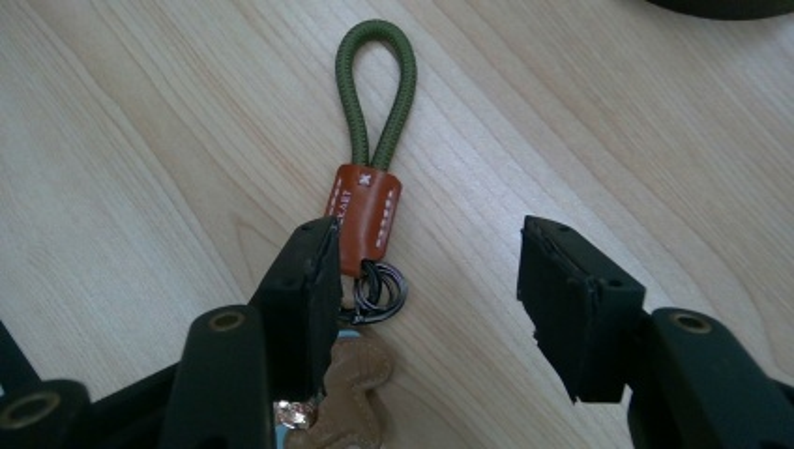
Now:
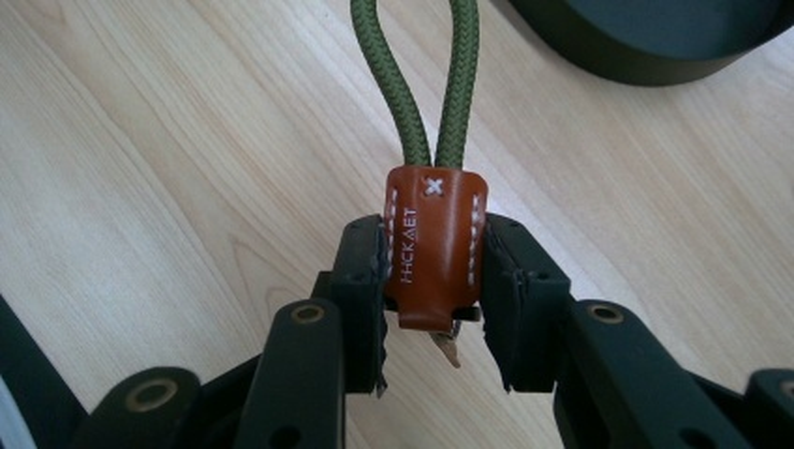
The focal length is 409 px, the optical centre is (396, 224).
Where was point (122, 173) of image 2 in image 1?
[112, 146]
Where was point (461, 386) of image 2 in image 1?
[514, 395]
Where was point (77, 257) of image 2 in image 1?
[61, 243]
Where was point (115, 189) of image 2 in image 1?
[103, 165]
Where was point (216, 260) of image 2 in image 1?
[216, 244]
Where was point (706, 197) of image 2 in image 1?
out of view
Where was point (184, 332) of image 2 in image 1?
[180, 328]
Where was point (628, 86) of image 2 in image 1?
[714, 21]
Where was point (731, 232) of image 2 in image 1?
out of view
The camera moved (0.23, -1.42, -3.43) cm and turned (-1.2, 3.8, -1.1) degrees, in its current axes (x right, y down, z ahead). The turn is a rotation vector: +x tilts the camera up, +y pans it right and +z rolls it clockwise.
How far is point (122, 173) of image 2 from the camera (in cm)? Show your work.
Same point in image 1: (112, 146)
Lens distortion: small
With the camera's turn undone = (112, 146) rotated by (1.2, -3.8, 1.1) degrees = (70, 127)
Disparity in x = 70 - 122 = -52 px
Pixels from centre = 70 - 396 = -326 px
Depth = (focal length × move right - pixels from centre × move ahead) / disparity = (409 × 0.23 - (-326) × (-3.43)) / (-52) = (94.07 - 1118.18) / (-52) = -1024.11 / (-52) = 19.7 cm
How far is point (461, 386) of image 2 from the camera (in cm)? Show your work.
Same point in image 1: (514, 395)
Lens distortion: small
With the camera's turn undone = (514, 395) rotated by (1.2, -3.8, 1.1) degrees = (481, 384)
Disparity in x = 481 - 461 = 20 px
Pixels from centre = 481 - 396 = 85 px
Depth = (focal length × move right - pixels from centre × move ahead) / disparity = (409 × 0.23 - 85 × (-3.43)) / 20 = (94.07 - (-291.55)) / 20 = 385.62 / 20 = 19.3 cm
